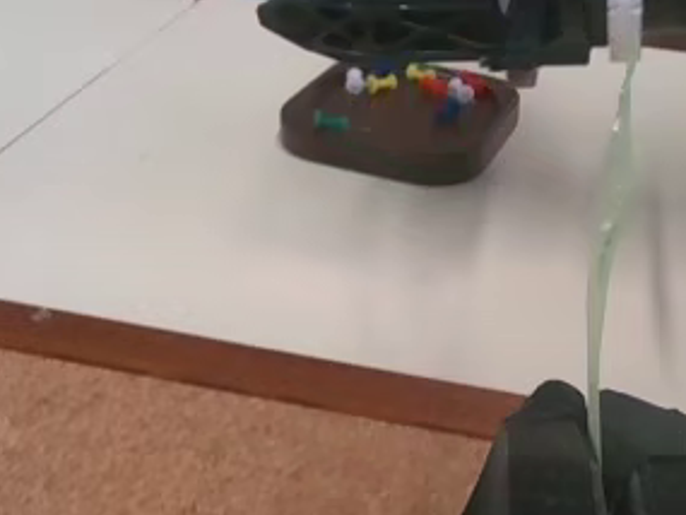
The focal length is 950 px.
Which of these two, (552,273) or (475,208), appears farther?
(475,208)

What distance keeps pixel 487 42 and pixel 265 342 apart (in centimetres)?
11.1

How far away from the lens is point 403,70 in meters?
0.45

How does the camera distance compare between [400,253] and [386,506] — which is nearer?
[386,506]

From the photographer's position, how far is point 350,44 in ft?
1.00

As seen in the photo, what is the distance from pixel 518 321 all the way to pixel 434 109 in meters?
0.14

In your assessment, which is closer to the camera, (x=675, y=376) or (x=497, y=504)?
(x=497, y=504)

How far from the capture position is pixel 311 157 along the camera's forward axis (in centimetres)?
40.1

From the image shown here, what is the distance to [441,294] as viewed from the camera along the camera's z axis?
31.3 cm

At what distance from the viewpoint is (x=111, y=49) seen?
1.671ft

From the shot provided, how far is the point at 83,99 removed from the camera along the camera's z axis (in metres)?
0.46

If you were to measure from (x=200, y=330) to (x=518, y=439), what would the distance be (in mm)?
231

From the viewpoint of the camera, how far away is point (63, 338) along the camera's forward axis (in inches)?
11.03

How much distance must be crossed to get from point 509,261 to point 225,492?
145 mm

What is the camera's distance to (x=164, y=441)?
9.65 inches

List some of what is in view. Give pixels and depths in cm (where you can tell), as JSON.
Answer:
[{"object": "tray", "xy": [403, 119], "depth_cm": 40.7}, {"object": "note", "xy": [602, 237]}]

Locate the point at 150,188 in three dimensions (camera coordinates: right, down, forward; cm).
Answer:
(-7.2, -2.5, 38.4)

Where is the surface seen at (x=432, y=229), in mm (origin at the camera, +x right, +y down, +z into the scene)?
(33, -9, 351)
